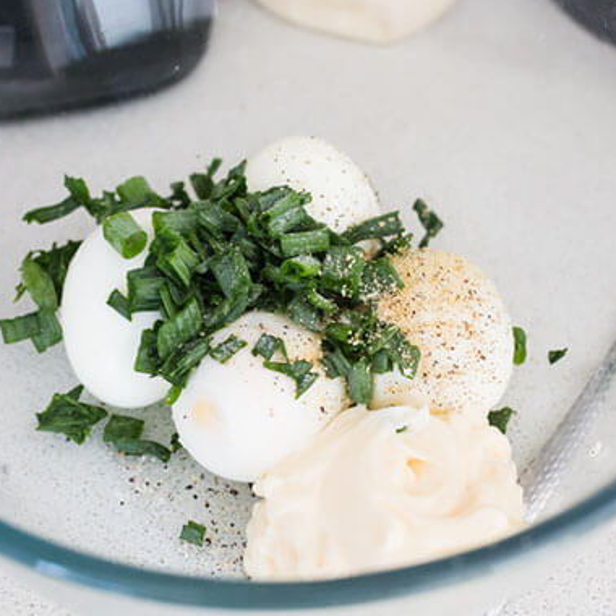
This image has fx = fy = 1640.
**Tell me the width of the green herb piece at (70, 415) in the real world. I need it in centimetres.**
1.6 centimetres.

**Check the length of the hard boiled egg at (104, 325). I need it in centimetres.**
5.5 centimetres.

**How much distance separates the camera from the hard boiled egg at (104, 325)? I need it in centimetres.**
50.1 centimetres.

